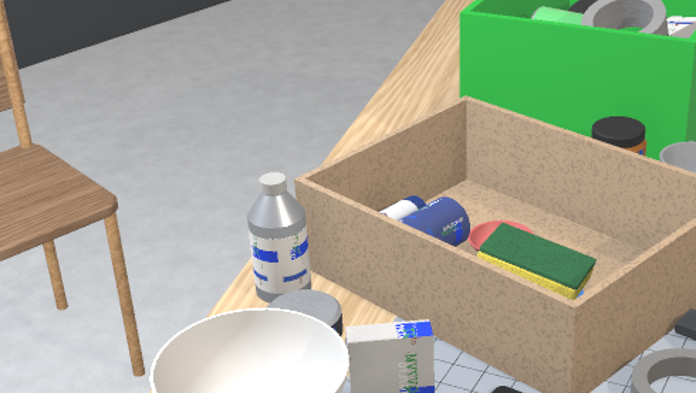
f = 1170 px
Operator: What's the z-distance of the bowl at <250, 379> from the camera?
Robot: around 1.21 m
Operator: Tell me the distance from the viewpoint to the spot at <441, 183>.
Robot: around 1.55 m
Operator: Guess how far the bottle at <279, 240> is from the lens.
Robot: around 1.31 m
